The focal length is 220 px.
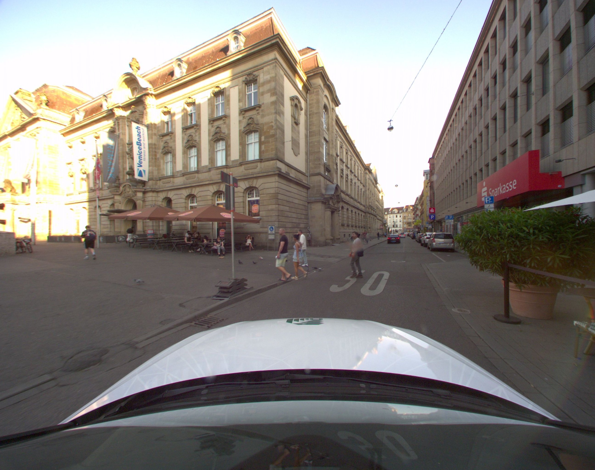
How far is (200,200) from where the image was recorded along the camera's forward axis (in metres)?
22.1

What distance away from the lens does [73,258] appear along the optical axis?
12.0 meters

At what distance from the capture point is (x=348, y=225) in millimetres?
37605

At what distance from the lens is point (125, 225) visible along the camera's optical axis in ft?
87.4

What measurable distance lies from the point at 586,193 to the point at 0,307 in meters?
10.4

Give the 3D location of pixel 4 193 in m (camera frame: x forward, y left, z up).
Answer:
(38.88, 51.95, 6.97)

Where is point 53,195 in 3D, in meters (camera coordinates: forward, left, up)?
(33.03, 36.85, 5.63)

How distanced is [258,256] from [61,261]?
9.48 m

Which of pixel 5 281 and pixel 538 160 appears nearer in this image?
pixel 5 281

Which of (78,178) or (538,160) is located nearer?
(538,160)

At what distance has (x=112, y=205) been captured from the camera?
95.8 feet

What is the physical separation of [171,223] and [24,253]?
12.1 metres

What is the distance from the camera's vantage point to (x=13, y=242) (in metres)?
12.9

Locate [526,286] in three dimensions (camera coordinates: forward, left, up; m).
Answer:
(3.85, -3.89, -0.90)

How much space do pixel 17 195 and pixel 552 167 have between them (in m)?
60.0

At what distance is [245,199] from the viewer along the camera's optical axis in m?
20.1

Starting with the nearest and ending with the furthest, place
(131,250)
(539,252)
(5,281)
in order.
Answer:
1. (539,252)
2. (5,281)
3. (131,250)

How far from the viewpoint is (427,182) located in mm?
65194

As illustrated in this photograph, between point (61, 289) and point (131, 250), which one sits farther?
point (131, 250)

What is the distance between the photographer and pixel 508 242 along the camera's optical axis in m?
3.78

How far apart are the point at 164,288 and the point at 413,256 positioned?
14.0m

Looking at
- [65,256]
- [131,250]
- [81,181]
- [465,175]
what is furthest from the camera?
[81,181]

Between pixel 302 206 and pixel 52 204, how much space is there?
125 ft
